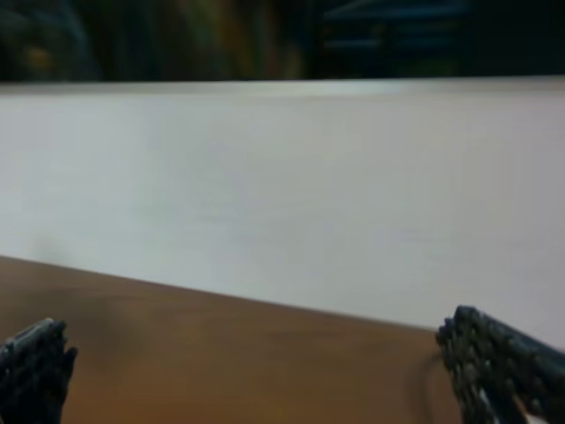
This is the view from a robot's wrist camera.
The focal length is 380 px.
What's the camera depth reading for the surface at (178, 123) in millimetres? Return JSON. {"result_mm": 643}
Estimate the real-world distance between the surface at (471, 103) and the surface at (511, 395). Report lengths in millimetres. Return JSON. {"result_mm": 565}
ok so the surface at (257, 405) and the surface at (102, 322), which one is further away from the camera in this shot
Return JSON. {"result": "surface at (102, 322)"}
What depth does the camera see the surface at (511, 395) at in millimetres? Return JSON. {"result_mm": 77}
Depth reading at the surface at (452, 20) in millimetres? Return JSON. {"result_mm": 581}
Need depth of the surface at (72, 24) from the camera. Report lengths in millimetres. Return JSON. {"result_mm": 702}
